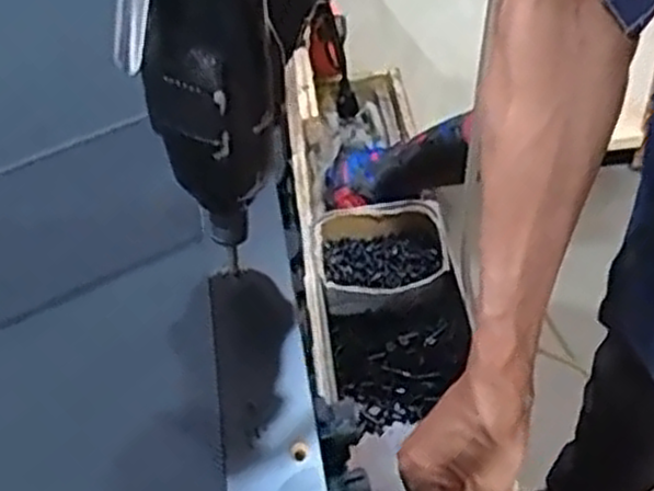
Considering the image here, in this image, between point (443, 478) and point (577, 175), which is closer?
point (577, 175)

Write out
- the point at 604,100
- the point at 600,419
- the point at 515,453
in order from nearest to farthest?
the point at 604,100 < the point at 515,453 < the point at 600,419

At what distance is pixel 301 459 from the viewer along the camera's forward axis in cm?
36.2

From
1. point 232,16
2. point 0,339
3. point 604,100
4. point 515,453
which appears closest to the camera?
point 232,16

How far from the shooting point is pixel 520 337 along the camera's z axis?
521 millimetres

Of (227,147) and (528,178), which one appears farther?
(528,178)

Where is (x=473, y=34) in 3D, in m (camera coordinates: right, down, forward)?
(0.249, -0.358, 1.424)

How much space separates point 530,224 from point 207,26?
24.7cm

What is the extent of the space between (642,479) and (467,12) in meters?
0.79

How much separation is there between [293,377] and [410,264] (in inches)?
17.90

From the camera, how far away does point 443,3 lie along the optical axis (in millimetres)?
1395

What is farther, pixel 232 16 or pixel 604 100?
pixel 604 100

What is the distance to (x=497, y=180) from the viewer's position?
48.9 cm

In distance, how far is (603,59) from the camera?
0.46 m

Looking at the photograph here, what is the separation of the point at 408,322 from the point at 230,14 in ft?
1.65

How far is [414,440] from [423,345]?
0.719 ft

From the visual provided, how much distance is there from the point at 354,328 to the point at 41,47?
1.153ft

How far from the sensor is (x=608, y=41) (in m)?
0.45

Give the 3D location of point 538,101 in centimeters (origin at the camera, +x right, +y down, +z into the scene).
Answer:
(11.8, -8.0, 46.5)

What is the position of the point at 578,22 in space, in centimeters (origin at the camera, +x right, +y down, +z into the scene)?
(13.5, -12.0, 44.6)

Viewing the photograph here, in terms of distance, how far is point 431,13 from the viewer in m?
1.40

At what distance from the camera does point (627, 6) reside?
0.35 m

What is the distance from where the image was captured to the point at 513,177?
1.580ft
